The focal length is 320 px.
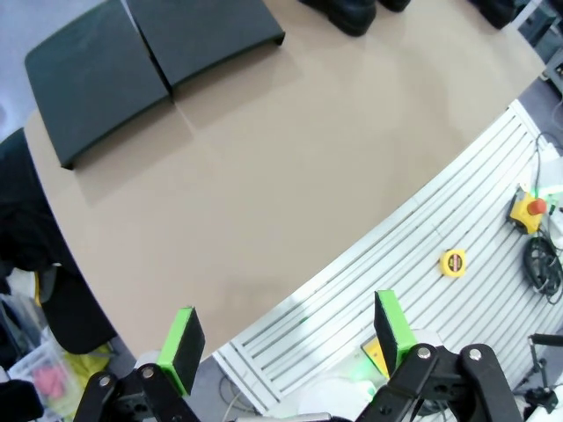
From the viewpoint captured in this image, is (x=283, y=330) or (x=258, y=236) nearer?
(x=258, y=236)

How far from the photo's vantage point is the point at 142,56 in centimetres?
43.9

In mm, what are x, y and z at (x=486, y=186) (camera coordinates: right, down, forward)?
(504, -72, 678)

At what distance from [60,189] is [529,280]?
107.3cm

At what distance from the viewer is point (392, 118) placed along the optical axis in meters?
0.539

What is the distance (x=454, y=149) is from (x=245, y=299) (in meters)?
0.461

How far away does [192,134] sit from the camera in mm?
509

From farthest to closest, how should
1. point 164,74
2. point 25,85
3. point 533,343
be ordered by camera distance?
1. point 25,85
2. point 533,343
3. point 164,74

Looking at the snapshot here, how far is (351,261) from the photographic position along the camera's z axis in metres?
0.630

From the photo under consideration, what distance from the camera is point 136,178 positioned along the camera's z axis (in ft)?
1.603

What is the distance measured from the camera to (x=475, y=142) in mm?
696

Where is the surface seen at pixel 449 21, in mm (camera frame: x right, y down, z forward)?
(408, -476, 604)

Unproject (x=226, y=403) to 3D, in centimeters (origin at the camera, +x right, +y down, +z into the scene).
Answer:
(-25.1, 82.7, 122.9)

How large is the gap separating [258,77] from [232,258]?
0.320m

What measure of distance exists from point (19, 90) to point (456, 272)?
2.375 metres

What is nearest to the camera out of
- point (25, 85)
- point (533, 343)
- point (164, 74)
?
point (164, 74)

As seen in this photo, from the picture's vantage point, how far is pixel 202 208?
488 millimetres

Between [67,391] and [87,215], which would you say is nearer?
[87,215]

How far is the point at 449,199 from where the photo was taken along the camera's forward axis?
2.186ft

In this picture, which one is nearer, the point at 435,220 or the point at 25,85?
the point at 435,220

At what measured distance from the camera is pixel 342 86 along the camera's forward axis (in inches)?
21.39

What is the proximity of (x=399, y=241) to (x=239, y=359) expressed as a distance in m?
0.407

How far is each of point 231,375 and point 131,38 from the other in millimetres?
650
